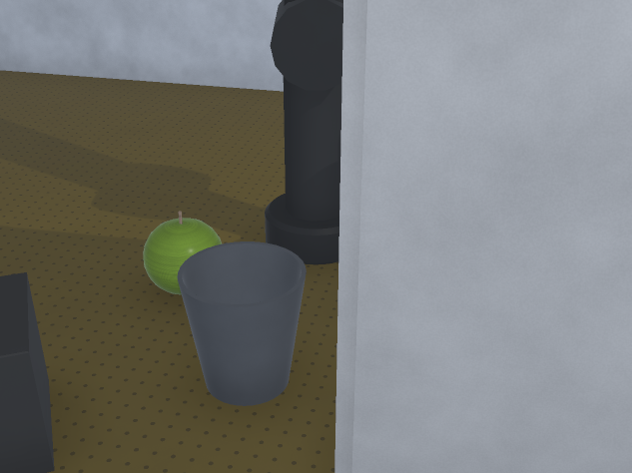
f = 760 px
depth from camera for the spot at (464,197)
Tell me briefly. -> Somewhere near 27.0 centimetres.
Is the cup at (249,332) at a shallower depth than the spot at (444,157)? Answer yes or no. -> no
Quick sanity check: the spot at (487,363) more than 70 centimetres out from the camera? Answer yes or no. -> no
